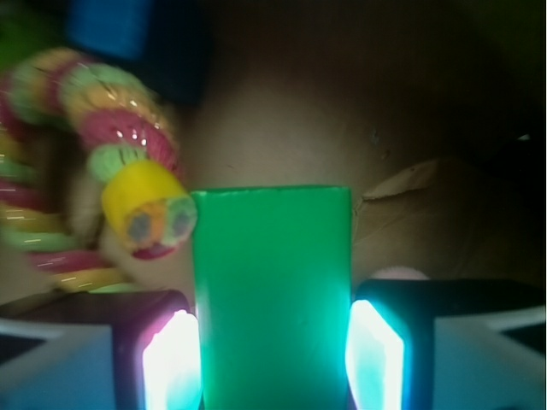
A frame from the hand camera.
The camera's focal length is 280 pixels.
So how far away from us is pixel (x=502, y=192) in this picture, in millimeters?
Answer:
112 mm
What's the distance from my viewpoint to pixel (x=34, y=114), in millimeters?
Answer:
83 mm
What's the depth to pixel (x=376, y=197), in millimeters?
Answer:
114 mm
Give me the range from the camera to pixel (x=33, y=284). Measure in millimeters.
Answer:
115 mm
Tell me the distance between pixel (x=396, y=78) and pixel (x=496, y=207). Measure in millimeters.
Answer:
69 mm
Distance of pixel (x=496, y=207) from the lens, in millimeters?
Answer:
112 mm
